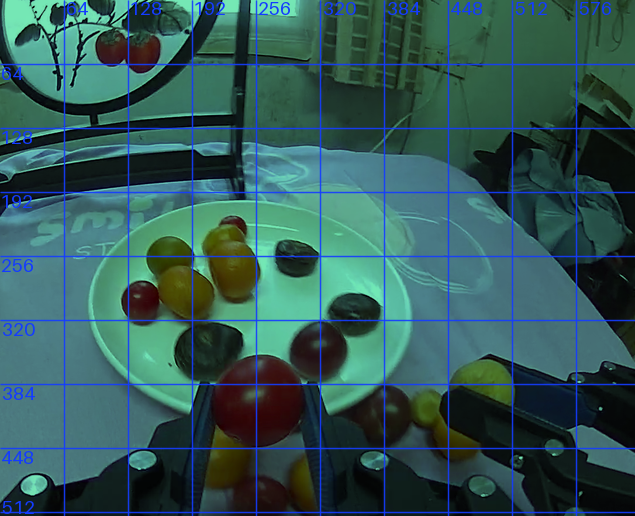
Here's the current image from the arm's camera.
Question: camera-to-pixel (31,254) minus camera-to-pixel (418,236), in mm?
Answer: Looks like -139 millimeters.

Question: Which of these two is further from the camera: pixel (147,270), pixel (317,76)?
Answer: Pixel (317,76).

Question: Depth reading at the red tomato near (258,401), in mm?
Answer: The depth is 99 millimeters.

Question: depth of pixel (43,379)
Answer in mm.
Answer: That's 193 millimeters.

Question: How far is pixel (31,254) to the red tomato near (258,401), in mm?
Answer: Roughly 344 millimeters in a straight line.

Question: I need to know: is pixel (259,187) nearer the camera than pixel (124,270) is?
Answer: Nope.

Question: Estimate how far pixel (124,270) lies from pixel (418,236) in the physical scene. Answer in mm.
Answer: 328 millimeters or so.

